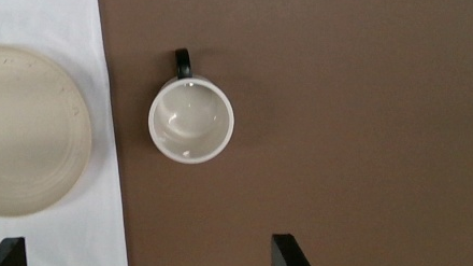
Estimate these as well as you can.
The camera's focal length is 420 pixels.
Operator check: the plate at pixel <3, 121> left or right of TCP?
Left
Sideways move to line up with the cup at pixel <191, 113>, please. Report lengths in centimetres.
3.4 cm right
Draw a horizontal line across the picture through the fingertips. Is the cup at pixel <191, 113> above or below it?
Above
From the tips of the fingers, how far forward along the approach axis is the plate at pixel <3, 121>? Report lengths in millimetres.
~385 mm
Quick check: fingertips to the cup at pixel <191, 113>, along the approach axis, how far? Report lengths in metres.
~0.379 m
